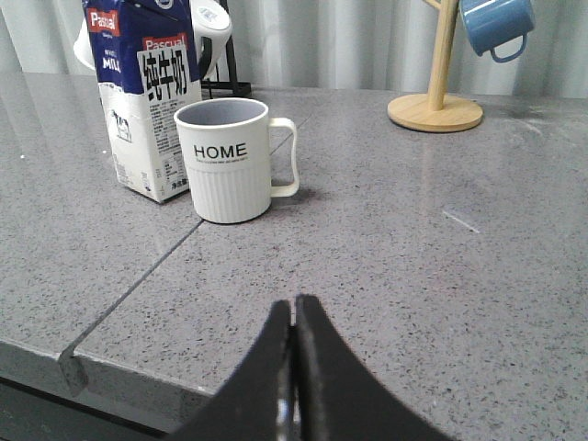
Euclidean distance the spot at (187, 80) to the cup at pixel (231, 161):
100 mm
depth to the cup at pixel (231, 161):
384 mm
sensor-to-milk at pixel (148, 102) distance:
402 mm
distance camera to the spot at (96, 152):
580 mm
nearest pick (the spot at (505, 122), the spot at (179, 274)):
the spot at (179, 274)
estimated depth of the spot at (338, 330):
299 mm
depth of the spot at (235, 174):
391 mm
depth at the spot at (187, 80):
423 mm
